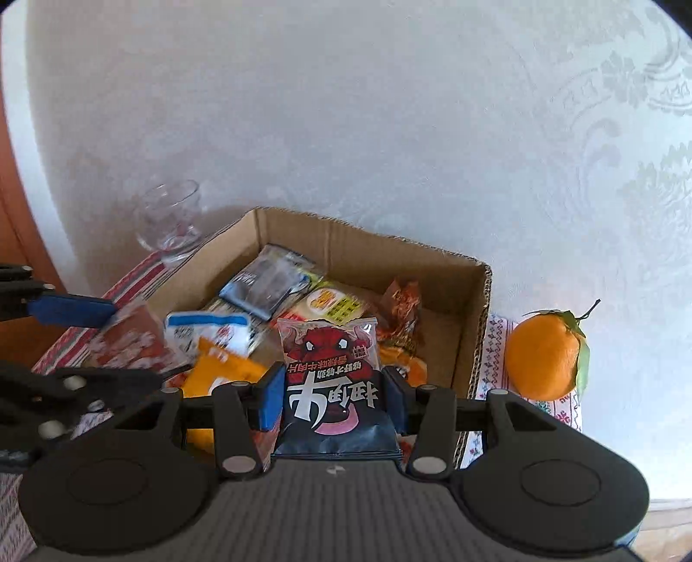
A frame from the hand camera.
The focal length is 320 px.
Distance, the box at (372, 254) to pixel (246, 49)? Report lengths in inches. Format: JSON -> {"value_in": 10.1}
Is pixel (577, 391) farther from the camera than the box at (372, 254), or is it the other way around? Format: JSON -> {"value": "box at (372, 254)"}
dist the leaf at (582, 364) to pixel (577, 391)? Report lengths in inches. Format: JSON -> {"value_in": 1.0}
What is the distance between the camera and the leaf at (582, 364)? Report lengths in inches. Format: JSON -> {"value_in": 8.2}
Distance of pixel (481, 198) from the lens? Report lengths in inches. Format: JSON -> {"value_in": 10.3}
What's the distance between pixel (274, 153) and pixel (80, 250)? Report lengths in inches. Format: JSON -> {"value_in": 28.1}
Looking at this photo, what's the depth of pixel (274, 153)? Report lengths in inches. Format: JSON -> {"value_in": 12.4}
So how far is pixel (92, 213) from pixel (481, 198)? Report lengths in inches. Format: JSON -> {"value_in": 28.2}
